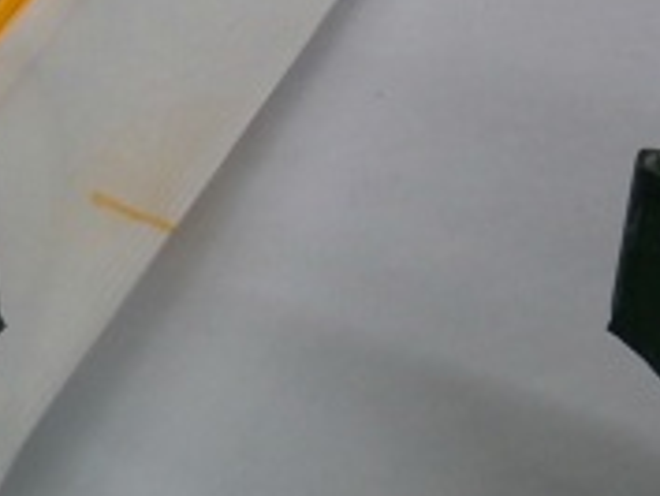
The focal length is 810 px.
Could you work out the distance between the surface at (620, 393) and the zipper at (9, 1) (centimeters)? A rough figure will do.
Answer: about 17 cm
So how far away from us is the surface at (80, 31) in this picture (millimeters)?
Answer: about 190 mm
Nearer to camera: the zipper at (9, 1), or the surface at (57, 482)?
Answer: the surface at (57, 482)
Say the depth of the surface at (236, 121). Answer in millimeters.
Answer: about 170 mm
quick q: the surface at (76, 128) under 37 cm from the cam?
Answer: yes
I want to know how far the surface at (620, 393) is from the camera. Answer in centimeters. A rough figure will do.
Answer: about 13 cm
